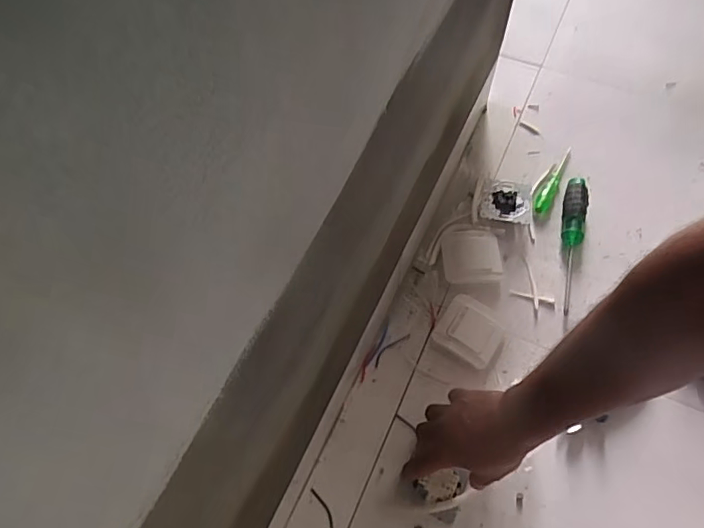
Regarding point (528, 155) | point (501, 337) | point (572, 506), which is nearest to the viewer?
point (572, 506)

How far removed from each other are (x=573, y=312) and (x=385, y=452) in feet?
1.048

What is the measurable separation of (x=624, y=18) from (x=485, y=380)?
0.858 m

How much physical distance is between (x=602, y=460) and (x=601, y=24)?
84.8 cm

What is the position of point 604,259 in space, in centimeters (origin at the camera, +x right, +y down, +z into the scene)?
(36.4, -0.7, 74.9)

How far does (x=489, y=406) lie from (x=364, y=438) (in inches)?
8.06

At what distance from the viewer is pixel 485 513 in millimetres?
595

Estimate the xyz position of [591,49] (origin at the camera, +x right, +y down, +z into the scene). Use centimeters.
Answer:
(45.8, -41.0, 99.0)

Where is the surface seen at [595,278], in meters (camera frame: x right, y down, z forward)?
(0.345, 0.021, 0.735)

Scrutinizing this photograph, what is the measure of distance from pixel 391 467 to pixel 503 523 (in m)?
0.139

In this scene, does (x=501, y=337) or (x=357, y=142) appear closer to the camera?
(x=357, y=142)

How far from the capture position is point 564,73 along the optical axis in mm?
938

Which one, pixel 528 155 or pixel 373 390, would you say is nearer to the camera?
pixel 373 390

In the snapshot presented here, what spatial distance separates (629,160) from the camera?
0.866m

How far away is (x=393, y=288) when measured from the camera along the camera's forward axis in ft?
2.417

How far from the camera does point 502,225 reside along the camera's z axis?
75.2 cm

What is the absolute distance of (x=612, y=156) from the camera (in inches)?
34.20

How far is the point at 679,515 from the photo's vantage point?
0.595m

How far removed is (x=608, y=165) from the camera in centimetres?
86.4

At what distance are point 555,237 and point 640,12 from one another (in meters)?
0.655

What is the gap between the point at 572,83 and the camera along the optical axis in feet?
3.023

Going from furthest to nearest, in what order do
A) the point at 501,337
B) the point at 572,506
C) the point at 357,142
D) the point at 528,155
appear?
the point at 528,155, the point at 501,337, the point at 572,506, the point at 357,142

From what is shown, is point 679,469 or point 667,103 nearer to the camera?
point 679,469
